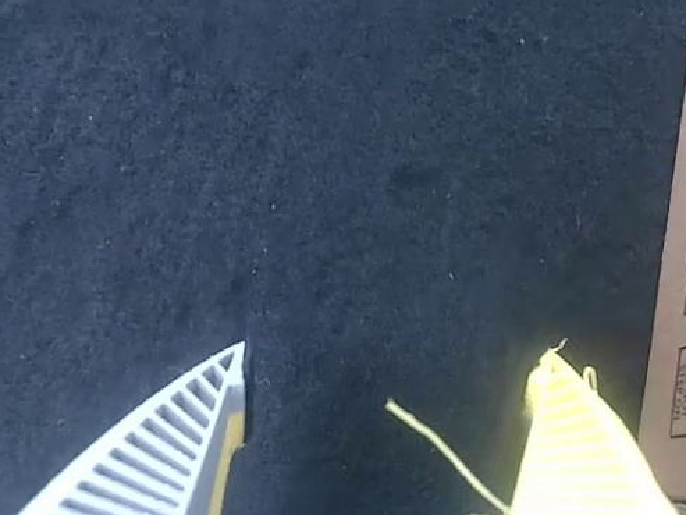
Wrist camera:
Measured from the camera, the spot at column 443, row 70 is 20 cm away.
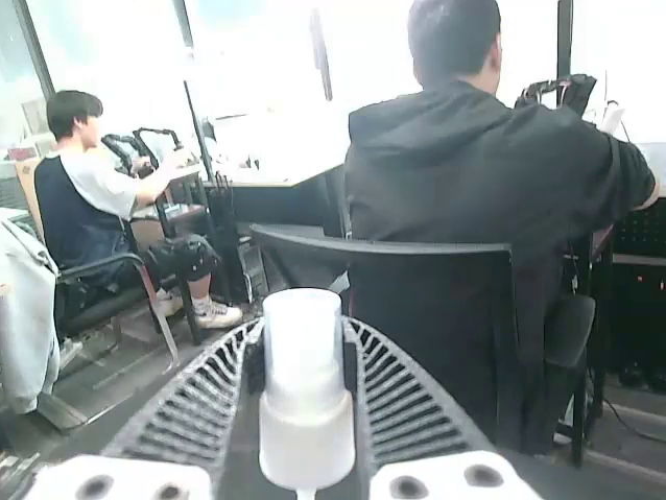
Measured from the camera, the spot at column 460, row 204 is 74 cm away.
